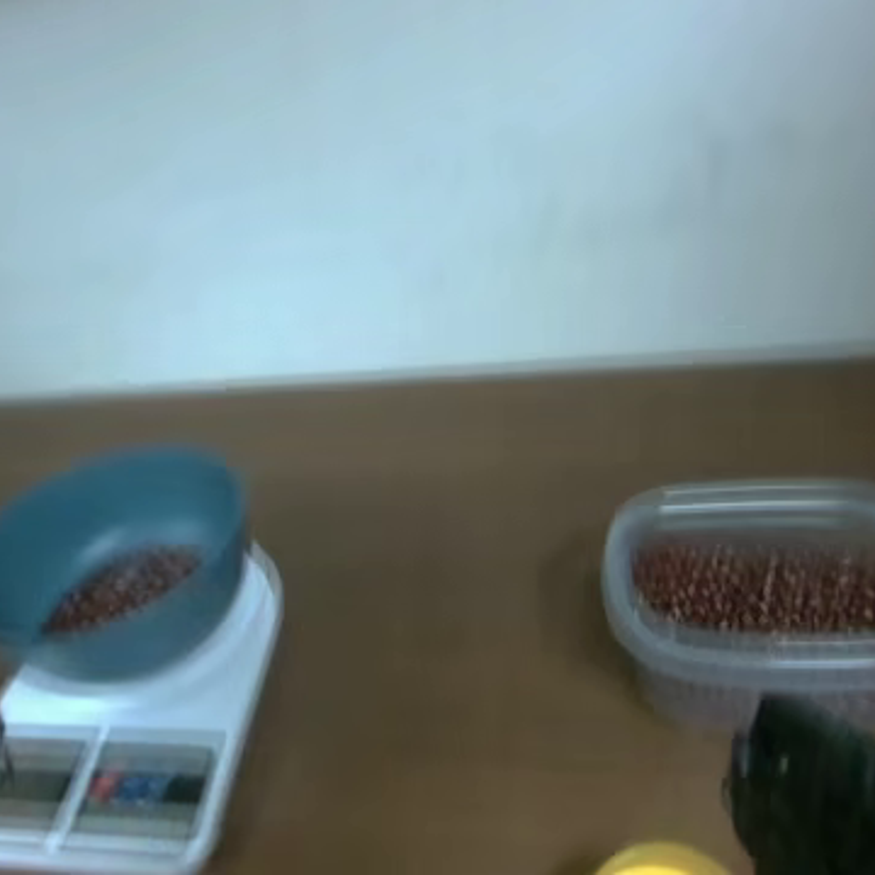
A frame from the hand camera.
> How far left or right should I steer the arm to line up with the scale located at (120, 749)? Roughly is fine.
left by 14 cm
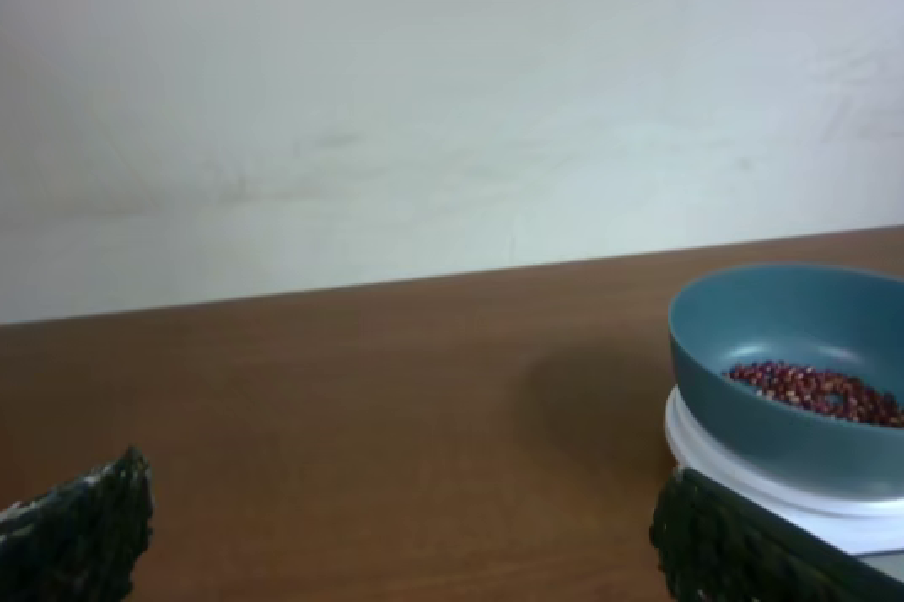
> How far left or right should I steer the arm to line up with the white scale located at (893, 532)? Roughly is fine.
right by 24 cm
